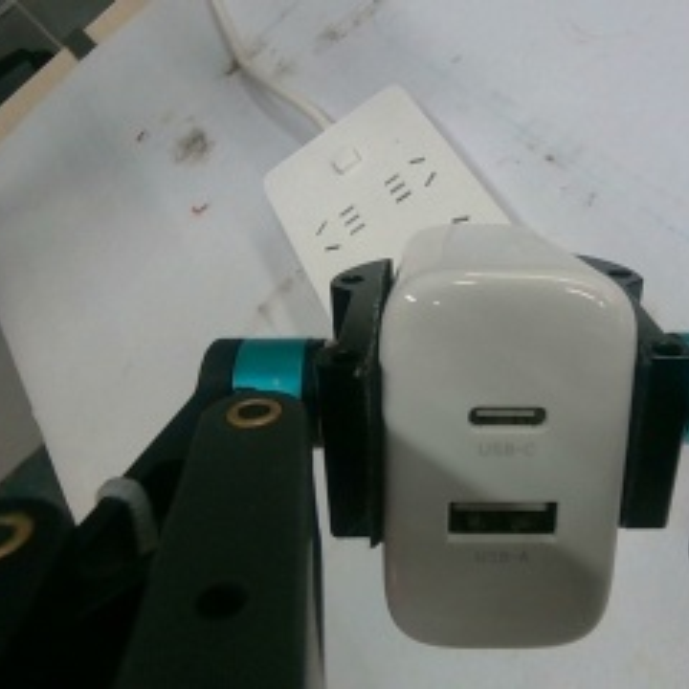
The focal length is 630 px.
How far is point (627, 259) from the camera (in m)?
0.264
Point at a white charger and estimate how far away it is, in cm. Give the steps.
Pixel: (509, 328)
Opposite edges: (388, 437), (624, 437)
Span in the image = 624 - 388 = 236 px
Real span ≈ 3.2 cm
Distance = focal length * real span / span in the image = 630 * 3.2 / 236 = 8.5 cm
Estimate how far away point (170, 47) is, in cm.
45.2
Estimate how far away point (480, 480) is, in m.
0.087
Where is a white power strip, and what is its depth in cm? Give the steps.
Pixel: (377, 182)
Opposite edges: (291, 237), (451, 153)
Span in the image = sqrt((451 - 291)^2 + (237 - 153)^2) = 181 px
Real span ≈ 8.4 cm
Distance = focal length * real span / span in the image = 630 * 8.4 / 181 = 29.2 cm
